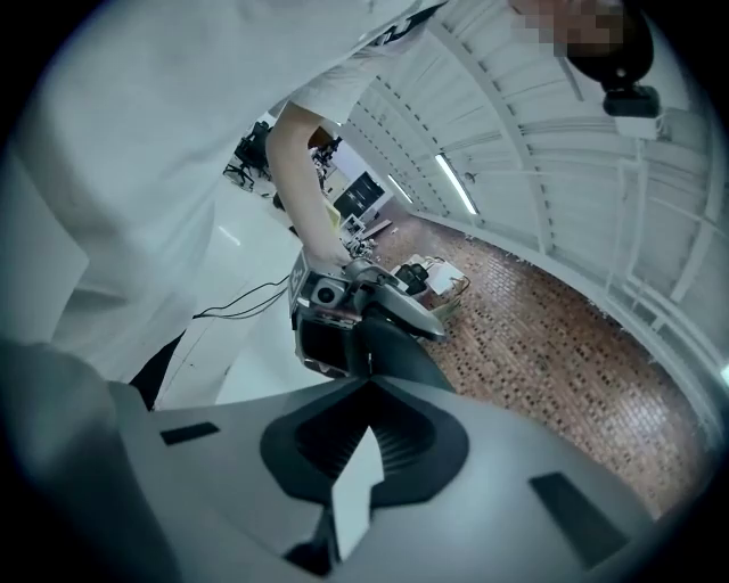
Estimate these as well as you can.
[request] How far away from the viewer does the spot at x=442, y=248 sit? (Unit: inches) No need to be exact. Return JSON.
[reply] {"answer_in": 142}
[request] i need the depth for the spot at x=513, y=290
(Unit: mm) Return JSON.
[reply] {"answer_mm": 1926}
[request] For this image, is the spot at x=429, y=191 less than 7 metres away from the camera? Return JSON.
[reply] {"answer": true}
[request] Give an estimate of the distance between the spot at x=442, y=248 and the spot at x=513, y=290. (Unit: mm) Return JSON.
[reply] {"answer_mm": 1934}
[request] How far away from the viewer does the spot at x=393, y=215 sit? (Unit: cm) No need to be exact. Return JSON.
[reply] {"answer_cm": 727}
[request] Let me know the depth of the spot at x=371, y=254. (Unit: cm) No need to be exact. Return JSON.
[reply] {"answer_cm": 633}
